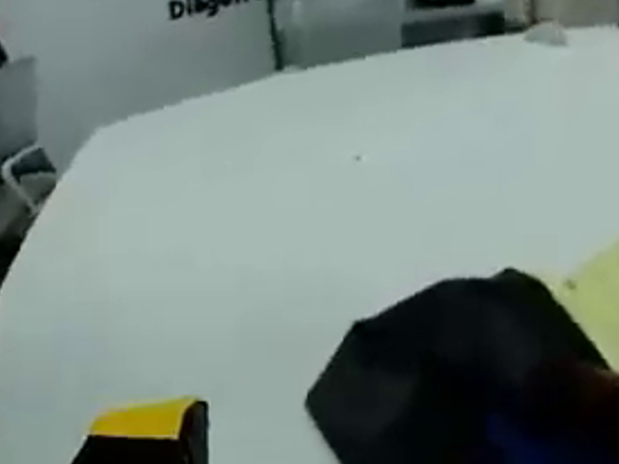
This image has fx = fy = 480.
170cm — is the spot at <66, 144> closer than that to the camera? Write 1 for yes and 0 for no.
0
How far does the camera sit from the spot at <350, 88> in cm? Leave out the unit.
87.4
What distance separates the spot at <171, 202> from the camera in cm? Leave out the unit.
58.3
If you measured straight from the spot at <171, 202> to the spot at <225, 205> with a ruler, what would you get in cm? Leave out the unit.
8.7
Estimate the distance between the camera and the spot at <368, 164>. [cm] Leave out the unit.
56.0
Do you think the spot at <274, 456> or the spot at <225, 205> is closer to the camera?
spot at <274, 456>
